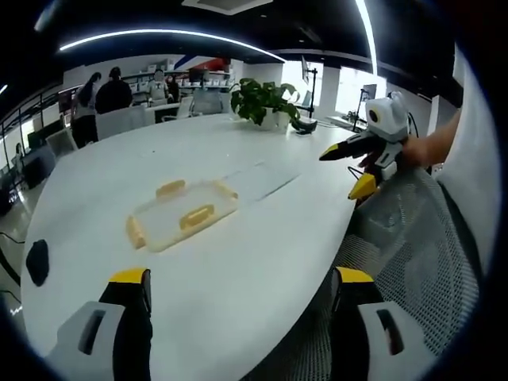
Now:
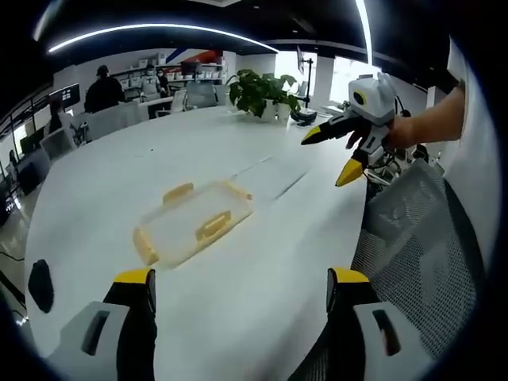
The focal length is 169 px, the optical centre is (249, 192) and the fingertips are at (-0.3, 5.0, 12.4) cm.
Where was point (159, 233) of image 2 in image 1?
[149, 221]
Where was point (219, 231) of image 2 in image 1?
[202, 222]
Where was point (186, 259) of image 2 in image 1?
[169, 245]
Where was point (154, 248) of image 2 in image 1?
[142, 233]
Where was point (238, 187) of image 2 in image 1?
[226, 186]
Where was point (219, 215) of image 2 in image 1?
[202, 207]
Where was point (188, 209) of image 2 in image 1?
[178, 203]
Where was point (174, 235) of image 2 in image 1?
[162, 224]
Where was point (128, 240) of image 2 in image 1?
[122, 226]
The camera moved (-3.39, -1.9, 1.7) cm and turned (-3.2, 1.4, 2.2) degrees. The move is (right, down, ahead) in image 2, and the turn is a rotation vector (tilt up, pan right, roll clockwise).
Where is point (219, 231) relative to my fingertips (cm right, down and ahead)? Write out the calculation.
In image 1: (202, 222)
Lens distortion: too large to triangulate
Estimated depth: about 22.5 cm
Right of the camera: about -4.1 cm
Down from the camera: about 5.4 cm
From the fingertips = (right, down, depth) - fingertips = (-4.1, 5.4, 22.5) - (-0.3, 5.0, 12.4) = (-3.8, 0.4, 10.1) cm
Would closing now pinch that exact spot? no
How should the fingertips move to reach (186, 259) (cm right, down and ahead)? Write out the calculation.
In image 1: (169, 245)
Lens distortion: large, but it has little effect on this depth
Without the rotation = (169, 245) rotated by (3.2, -1.4, -2.2) degrees = (167, 238)
Parallax in y = 238 - 259 = -21 px
Pixels from centre = 238 - 192 = 46 px
Depth = (focal length * move down - pixels from centre * move ahead) / parallax = (169 * (-1.9) - 46 * 1.7) / (-21) = (-321.1 - 78.2) / (-21) = -399.3 / (-21) = 19.0 cm
Right of the camera: about -8.0 cm
Down from the camera: about 8.5 cm
From the fingertips = (right, down, depth) - fingertips = (-8.0, 8.5, 19.0) - (-0.3, 5.0, 12.4) = (-7.7, 3.5, 6.6) cm
Would closing now pinch that exact spot? no
